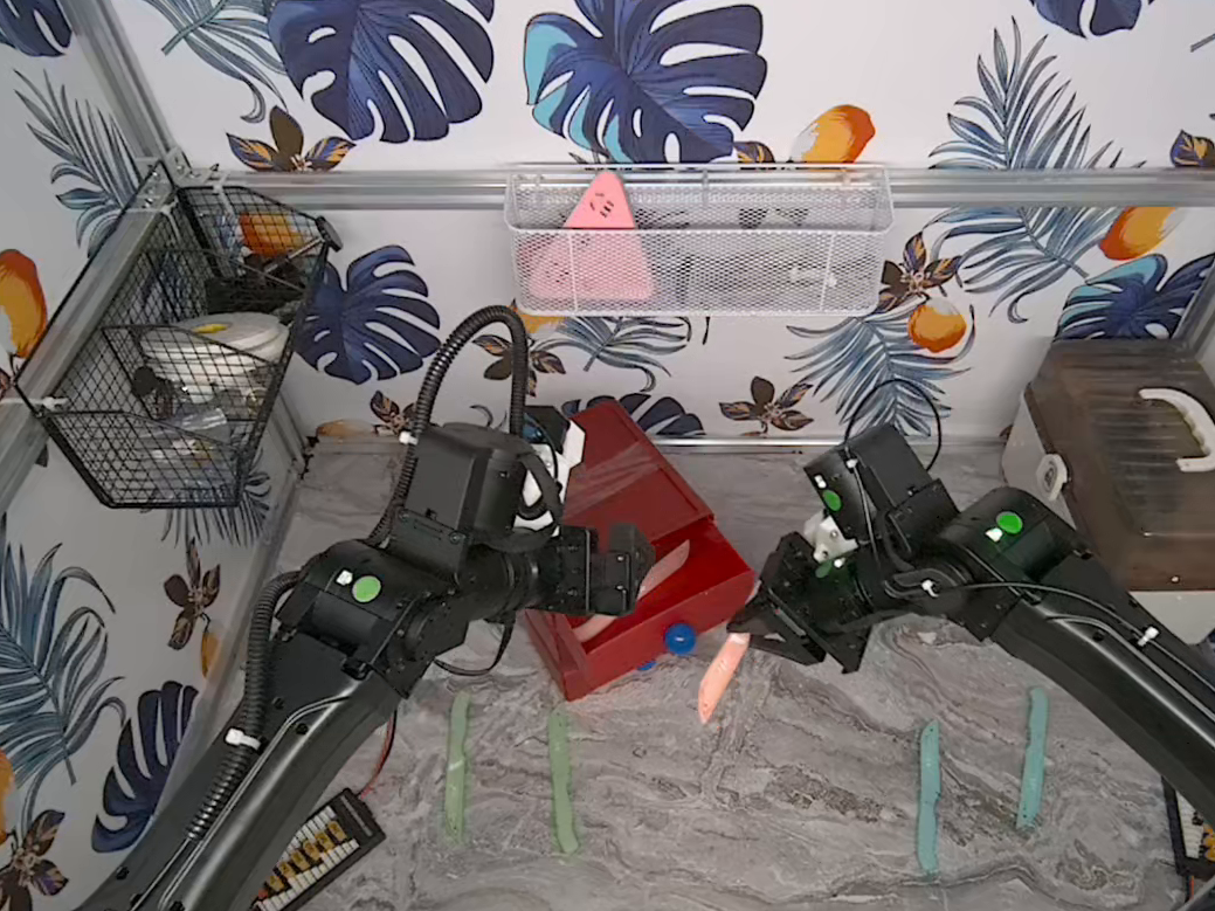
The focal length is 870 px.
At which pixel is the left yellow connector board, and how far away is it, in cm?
(365, 832), 87.6 cm
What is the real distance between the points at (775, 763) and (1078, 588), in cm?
51.2
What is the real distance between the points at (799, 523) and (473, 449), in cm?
70.5
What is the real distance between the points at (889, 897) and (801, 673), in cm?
25.9
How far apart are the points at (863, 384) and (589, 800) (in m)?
0.667
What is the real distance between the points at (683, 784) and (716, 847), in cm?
7.4
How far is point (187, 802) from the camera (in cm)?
42.3
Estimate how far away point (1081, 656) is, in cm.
47.9
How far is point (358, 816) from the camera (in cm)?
88.7
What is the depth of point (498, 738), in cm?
96.0
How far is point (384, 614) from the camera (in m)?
0.463
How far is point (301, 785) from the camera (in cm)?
44.2
